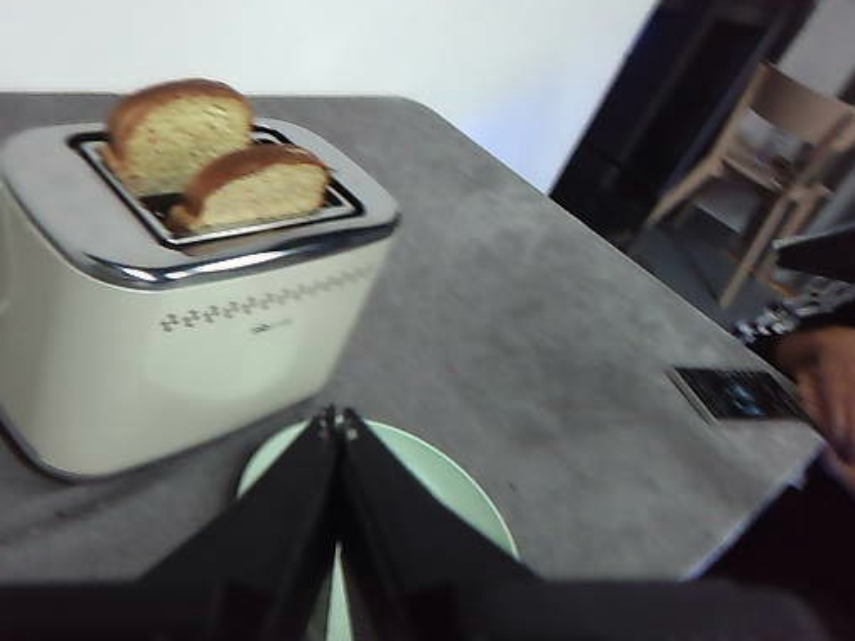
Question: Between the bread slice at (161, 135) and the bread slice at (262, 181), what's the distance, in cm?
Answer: About 7.7 centimetres

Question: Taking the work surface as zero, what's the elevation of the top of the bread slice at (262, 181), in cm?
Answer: About 22.7 centimetres

